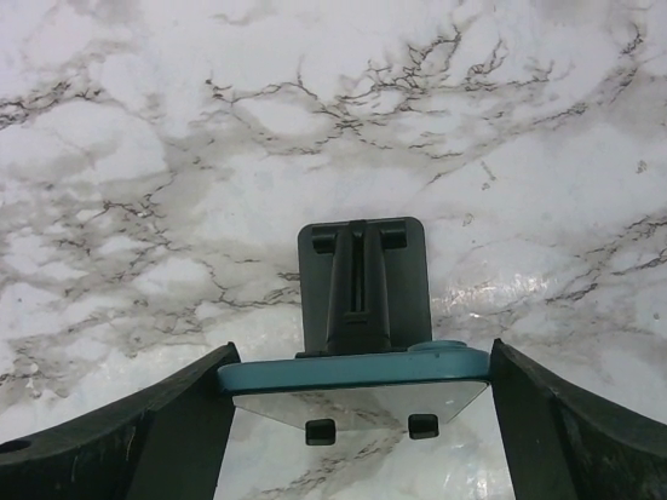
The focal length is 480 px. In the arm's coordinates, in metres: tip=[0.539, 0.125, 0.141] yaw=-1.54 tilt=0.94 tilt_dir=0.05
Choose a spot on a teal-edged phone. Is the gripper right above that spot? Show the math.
Teal-edged phone: pixel (357, 372)
Spot straight below the gripper: (363, 356)
Gap right in the image ≈ 0.002 m
Gap up in the image ≈ -0.002 m
Image right, in the arm's axes = (cos(yaw), sin(yaw)) = (cos(-1.54), sin(-1.54)) = (0.031, -1.000)
Image up, in the arm's axes = (-sin(yaw), cos(yaw)) = (1.000, 0.031)
Move = gap right × image right + gap up × image up = 0.002 × (0.031, -1.000) + (-0.002) × (1.000, 0.031) = (-0.002, -0.002) m
Target = tip + move = (0.539, 0.125) + (-0.002, -0.002) = (0.537, 0.123) m
Distance to move = √((-0.002)² + (-0.002)²) = 0.003 m
Lined up (within 0.02 m)? 0.003 < 0.02, so yes
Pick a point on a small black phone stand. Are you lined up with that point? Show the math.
Small black phone stand: pixel (362, 285)
Spot straight below the gripper: (363, 356)
Gap right in the image ≈ -0.004 m
Gap up in the image ≈ 0.027 m
Image right, in the arm's axes = (cos(yaw), sin(yaw)) = (cos(-1.54), sin(-1.54)) = (0.031, -1.000)
Image up, in the arm's axes = (-sin(yaw), cos(yaw)) = (1.000, 0.031)
Move = gap right × image right + gap up × image up = -0.004 × (0.031, -1.000) + 0.027 × (1.000, 0.031) = (0.027, 0.005) m
Target = tip + move = (0.539, 0.125) + (0.027, 0.005) = (0.566, 0.130) m
Distance to move = √(0.027² + 0.005²) = 0.027 m
Lined up (within 0.02 m)? 0.027 ≥ 0.02, so no
